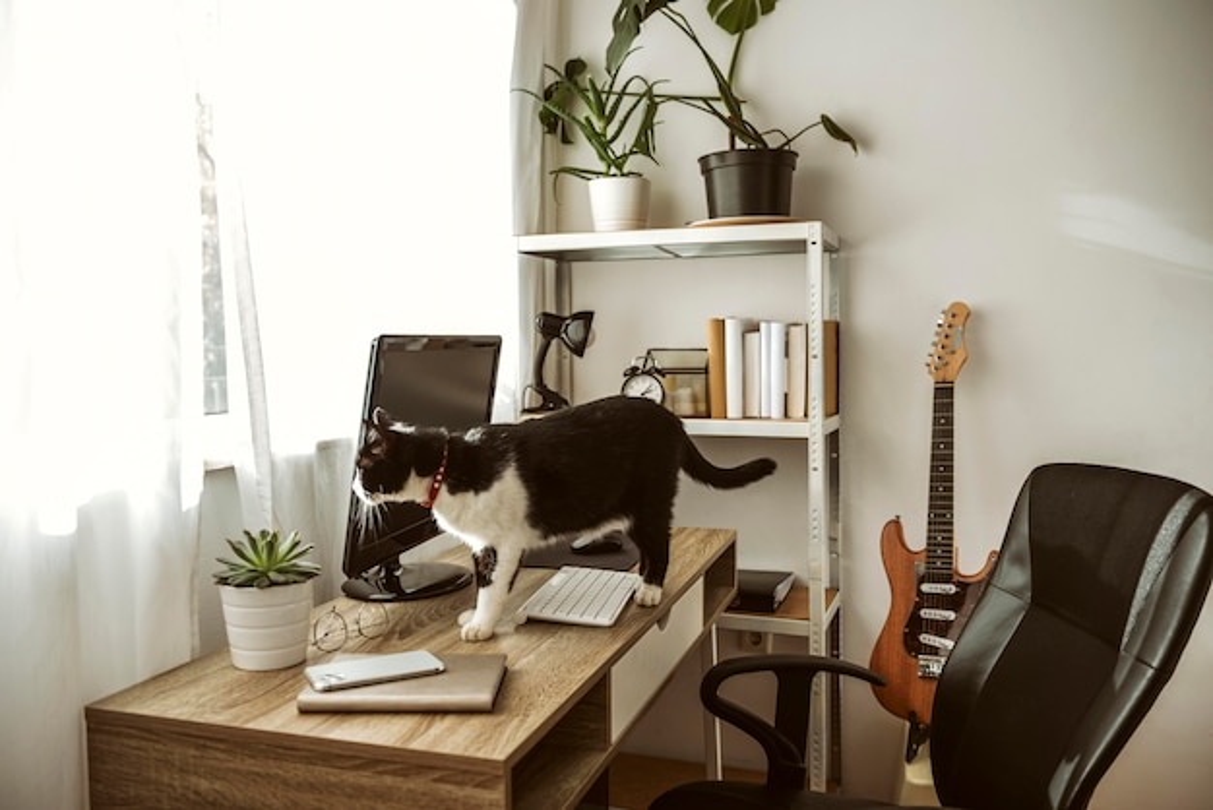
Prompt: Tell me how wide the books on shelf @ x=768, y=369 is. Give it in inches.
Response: ~10.3 inches

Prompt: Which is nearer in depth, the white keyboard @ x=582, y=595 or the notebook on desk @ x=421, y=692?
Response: the notebook on desk

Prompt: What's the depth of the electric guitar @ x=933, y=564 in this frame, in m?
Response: ~2.555 metres

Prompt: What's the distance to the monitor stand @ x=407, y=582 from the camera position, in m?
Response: ~2.111 metres

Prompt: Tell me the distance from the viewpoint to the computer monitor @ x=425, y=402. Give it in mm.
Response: ~2013 millimetres

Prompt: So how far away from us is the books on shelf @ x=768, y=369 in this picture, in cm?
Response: ~260.0 centimetres

